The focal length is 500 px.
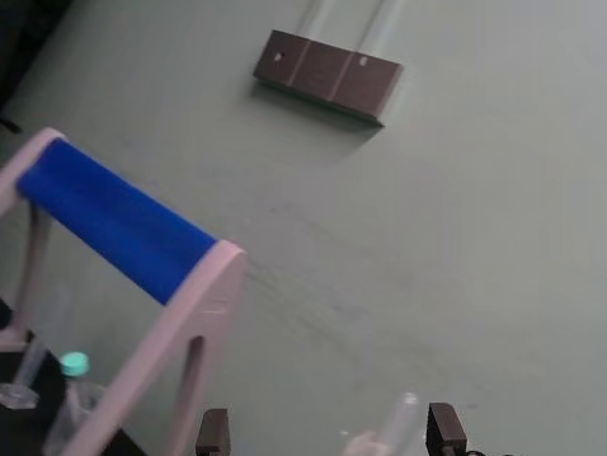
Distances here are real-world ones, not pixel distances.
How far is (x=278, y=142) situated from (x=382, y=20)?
257mm

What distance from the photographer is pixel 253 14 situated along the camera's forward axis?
946 mm

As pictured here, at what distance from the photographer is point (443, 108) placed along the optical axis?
739mm

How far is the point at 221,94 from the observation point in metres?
0.945

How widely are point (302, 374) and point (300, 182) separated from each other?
0.307 meters

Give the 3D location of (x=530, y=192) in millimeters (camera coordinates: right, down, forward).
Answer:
(298, -47, 660)

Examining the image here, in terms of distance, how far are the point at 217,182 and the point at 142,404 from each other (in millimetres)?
426

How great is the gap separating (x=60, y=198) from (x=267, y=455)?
1.645ft

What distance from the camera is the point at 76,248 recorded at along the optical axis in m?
1.059

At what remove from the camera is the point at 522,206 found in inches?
26.00

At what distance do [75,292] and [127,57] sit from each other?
0.517 metres

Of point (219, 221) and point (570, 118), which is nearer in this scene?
point (570, 118)

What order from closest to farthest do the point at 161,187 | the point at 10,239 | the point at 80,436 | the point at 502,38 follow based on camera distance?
the point at 80,436 < the point at 502,38 < the point at 161,187 < the point at 10,239

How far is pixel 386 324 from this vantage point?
714 millimetres

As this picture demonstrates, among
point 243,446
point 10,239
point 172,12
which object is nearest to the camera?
point 243,446

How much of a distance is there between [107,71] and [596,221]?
99.9 centimetres

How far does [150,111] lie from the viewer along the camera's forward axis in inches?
40.41

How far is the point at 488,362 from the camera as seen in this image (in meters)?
0.640

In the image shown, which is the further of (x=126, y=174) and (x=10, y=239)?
(x=10, y=239)

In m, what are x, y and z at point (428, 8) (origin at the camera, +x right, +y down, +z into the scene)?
(0.193, -0.339, 0.781)

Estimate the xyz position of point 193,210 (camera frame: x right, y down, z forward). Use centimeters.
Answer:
(-20.3, -3.3, 92.5)

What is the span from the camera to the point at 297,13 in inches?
35.35

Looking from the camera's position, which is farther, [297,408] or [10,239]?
[10,239]
